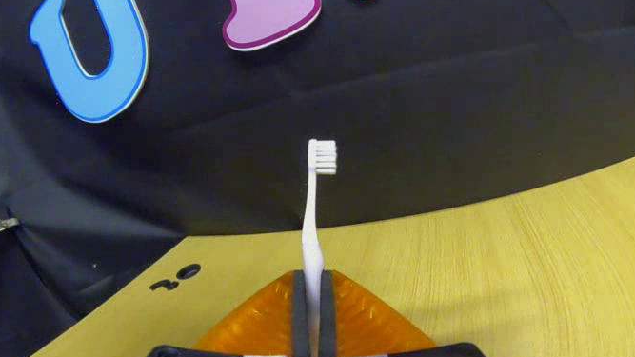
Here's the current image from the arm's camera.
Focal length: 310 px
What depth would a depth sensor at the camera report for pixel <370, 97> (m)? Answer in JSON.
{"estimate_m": 0.328}
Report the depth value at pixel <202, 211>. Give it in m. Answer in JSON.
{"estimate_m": 0.523}
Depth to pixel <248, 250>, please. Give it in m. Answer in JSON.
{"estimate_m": 0.487}
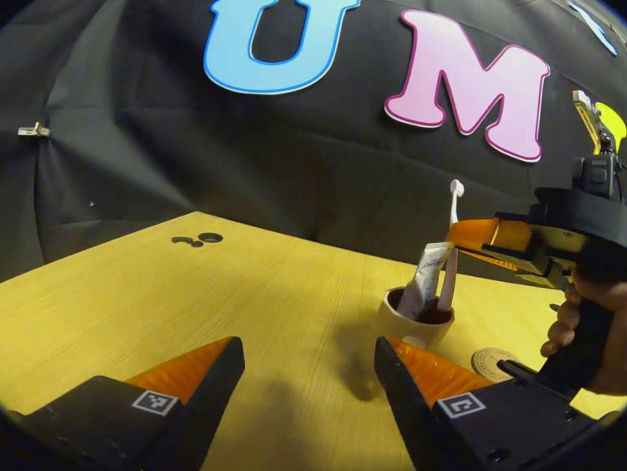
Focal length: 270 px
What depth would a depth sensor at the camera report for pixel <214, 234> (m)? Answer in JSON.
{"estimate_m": 0.512}
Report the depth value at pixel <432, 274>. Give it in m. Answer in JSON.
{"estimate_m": 0.234}
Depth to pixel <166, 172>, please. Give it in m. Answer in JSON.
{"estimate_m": 0.535}
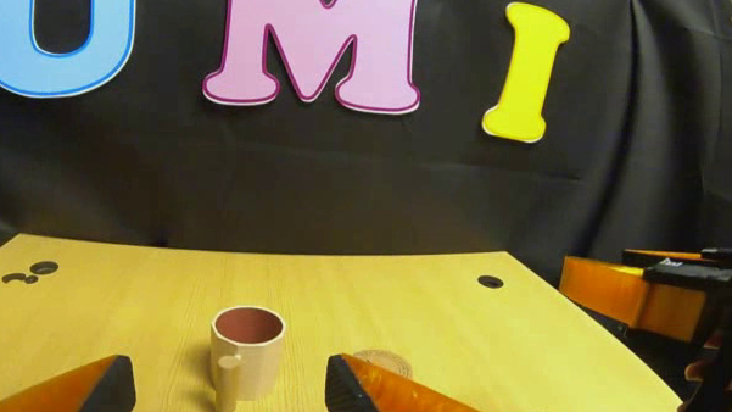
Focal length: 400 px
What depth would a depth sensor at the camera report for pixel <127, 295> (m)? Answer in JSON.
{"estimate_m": 0.474}
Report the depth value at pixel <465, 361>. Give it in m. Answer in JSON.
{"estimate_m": 0.492}
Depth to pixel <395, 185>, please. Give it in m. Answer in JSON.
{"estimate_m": 0.678}
